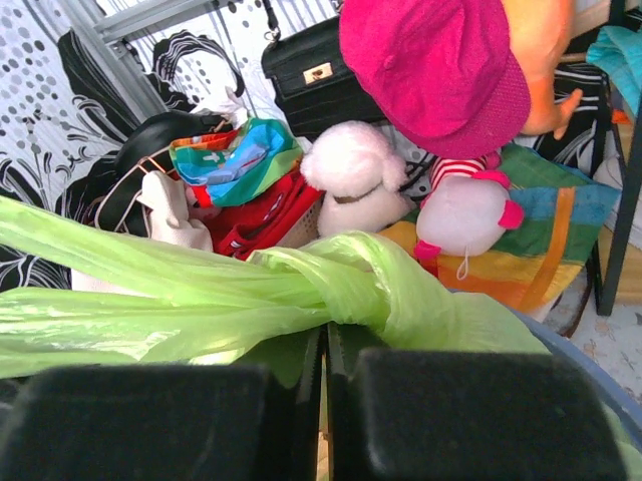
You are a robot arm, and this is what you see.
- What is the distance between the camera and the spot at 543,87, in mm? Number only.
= 431
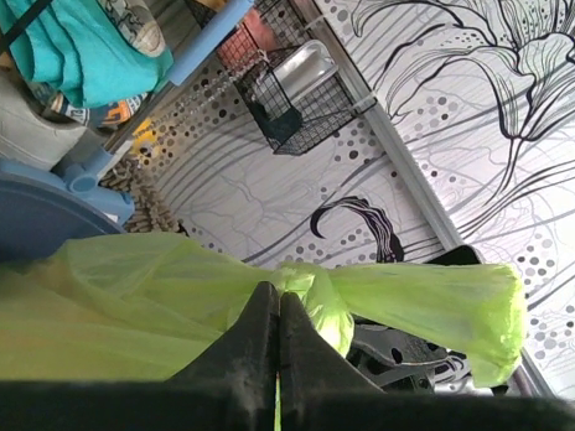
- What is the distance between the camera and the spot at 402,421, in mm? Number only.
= 33
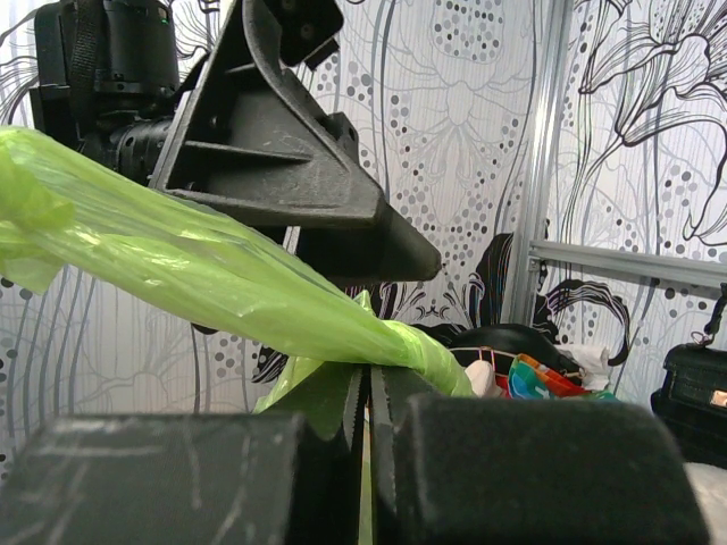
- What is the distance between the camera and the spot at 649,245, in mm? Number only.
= 654
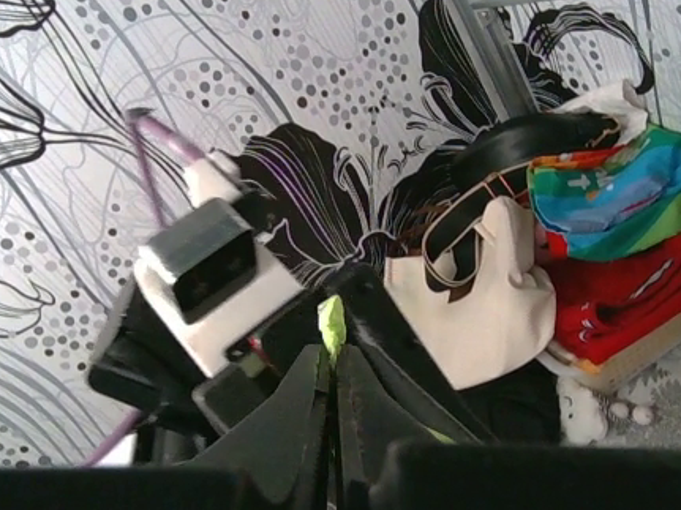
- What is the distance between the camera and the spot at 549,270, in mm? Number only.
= 755
